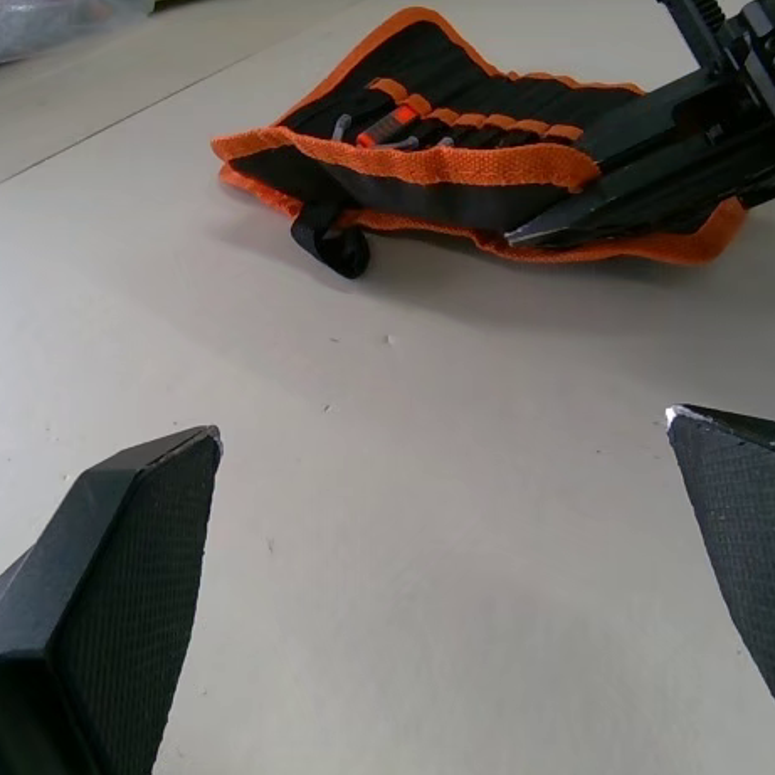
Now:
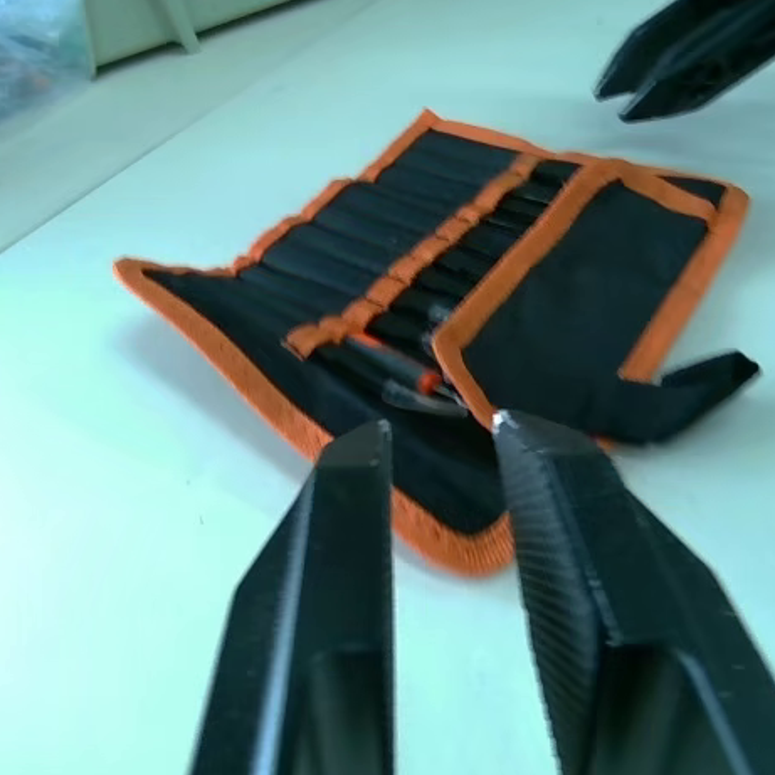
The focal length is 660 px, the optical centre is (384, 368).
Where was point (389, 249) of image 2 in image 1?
hidden
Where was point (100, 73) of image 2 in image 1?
[158, 8]
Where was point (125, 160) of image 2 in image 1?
[168, 92]
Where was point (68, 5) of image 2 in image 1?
out of view
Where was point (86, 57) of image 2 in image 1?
out of view
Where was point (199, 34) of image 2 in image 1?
out of view
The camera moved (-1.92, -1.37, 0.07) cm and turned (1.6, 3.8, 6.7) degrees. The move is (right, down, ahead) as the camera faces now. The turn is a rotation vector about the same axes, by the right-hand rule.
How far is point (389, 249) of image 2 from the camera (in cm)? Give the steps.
In image 1: hidden, so can't triangulate
Depth ≈ 26.6 cm
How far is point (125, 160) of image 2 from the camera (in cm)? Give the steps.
In image 1: (168, 92)
Lens distortion: small
Corrected for the turn = (168, 92) rotated by (-1.6, -3.8, -6.7) degrees = (91, 136)
Shift in x = 91 - 125 = -34 px
Pixels from centre = 91 - 384 = -293 px
Depth = (focal length · move right - pixels from centre · move ahead) / shift = (660 · (-1.92) - (-293) · 0.07) / (-34) = (-1267.2 - (-20.51)) / (-34) = -1246.69 / (-34) = 36.7 cm
